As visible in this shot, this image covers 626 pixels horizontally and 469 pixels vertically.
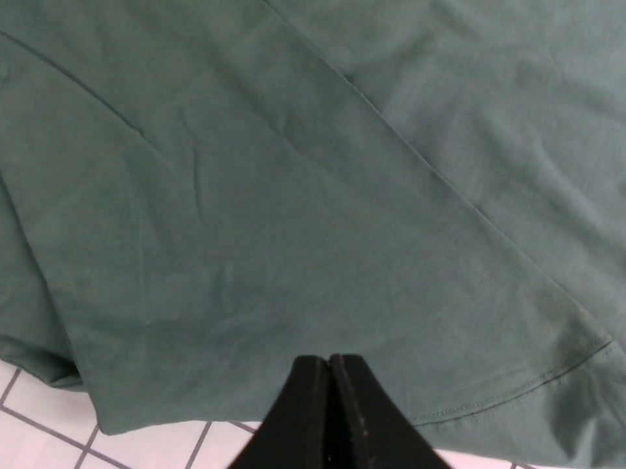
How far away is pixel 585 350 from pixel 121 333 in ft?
0.758

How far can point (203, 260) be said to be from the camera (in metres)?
0.303

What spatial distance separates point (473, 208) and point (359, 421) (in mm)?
244

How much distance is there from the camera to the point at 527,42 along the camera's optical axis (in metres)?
0.333

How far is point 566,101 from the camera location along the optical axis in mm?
328

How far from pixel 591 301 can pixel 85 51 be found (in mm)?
299

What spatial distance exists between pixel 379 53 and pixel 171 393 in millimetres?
209

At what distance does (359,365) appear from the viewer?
109mm

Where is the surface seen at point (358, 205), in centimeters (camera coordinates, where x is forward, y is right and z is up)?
(31.2, 2.4, 1.5)

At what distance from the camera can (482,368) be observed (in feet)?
0.975

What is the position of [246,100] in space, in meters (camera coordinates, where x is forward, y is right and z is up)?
(0.320, -0.036, 0.072)

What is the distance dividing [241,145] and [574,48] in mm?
193

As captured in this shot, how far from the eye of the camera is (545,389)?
11.63 inches

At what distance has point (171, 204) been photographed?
12.14 inches

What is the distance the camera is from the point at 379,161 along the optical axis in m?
0.316

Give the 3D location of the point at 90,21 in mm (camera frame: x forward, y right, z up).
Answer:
(324, -121, 116)

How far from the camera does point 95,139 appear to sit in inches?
12.34
